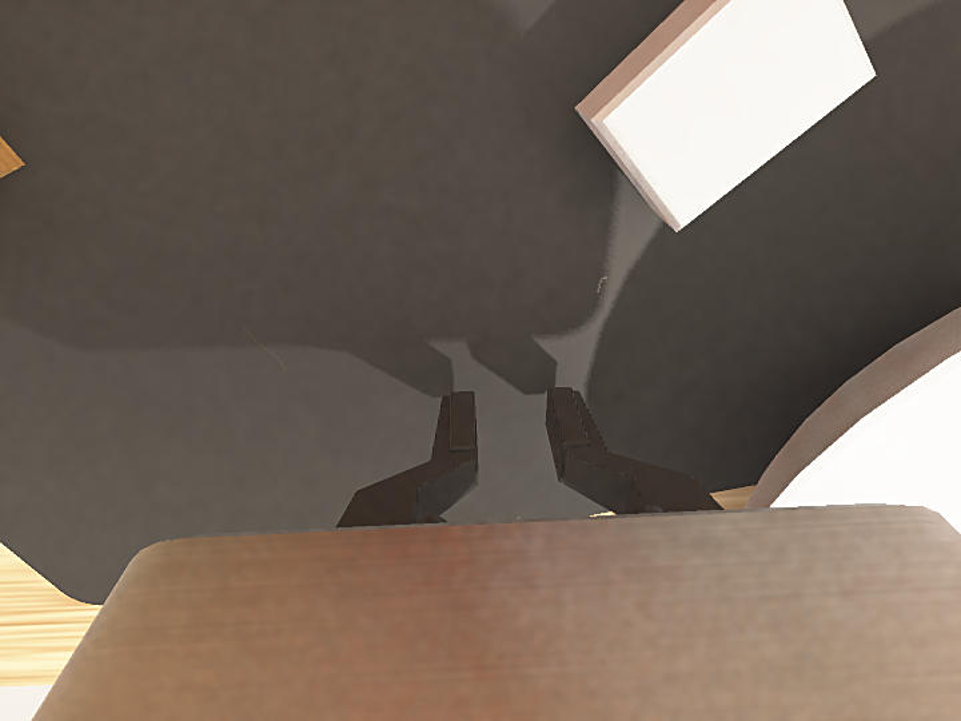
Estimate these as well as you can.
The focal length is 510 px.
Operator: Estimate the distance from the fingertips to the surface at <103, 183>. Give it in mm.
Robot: 103 millimetres
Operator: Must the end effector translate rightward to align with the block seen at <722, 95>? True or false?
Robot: True
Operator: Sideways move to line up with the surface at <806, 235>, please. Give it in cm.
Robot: 6.7 centimetres right
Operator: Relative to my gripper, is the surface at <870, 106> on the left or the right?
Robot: Right
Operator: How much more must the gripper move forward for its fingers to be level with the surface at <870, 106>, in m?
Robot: 0.006 metres
